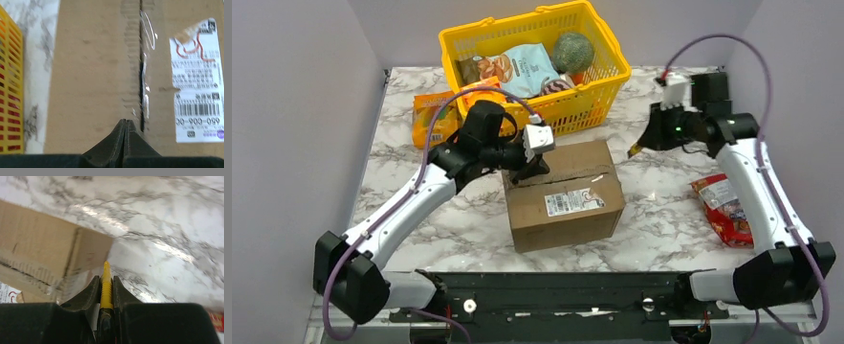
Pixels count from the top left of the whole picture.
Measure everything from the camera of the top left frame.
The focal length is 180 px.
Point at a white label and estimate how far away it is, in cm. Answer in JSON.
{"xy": [199, 81], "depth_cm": 17.6}
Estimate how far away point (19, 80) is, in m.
0.36
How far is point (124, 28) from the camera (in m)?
0.19
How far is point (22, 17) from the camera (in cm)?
42.0
